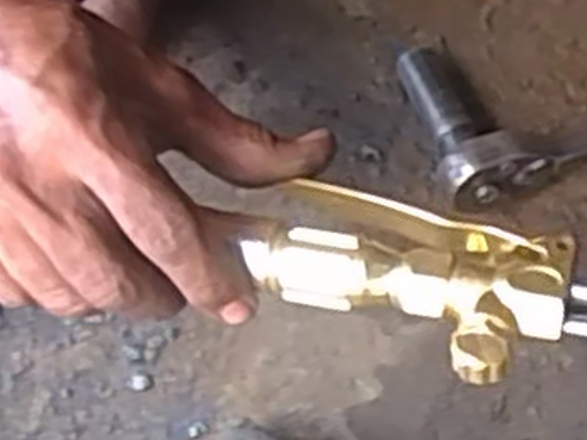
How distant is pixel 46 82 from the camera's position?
389 mm

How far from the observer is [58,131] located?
0.380 metres

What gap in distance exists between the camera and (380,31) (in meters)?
0.575

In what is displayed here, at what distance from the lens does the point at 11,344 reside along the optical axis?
51.5cm

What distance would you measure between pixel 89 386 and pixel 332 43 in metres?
0.195

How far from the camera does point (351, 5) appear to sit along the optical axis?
58.4 cm

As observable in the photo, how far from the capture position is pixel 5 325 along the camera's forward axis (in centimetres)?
51.9

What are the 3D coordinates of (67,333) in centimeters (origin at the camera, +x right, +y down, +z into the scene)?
(-9.3, 4.8, 51.6)

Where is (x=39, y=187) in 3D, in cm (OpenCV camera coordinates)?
(-7.8, -1.0, 39.0)

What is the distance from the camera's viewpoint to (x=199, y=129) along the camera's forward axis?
1.391 feet

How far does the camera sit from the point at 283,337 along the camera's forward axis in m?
0.507

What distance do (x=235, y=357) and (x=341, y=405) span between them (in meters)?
0.048

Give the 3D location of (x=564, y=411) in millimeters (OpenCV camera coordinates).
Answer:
(111, 79, 486)

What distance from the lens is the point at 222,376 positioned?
50.2cm
